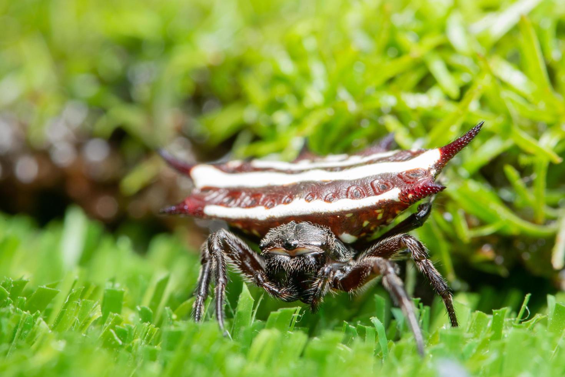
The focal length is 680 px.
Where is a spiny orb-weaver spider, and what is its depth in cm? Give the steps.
Pixel: (317, 221)
Edges: (165, 212), (427, 215)
Span in the image = sqrt((427 - 165)^2 + (215 - 212)^2) = 262 px
Real span ≈ 1.0 cm
Distance from the camera = focal length * real span / span in the image = 680 * 1.0 / 262 = 2.6 cm
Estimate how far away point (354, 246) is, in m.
0.027
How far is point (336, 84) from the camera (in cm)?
3.1
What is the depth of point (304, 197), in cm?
2.6
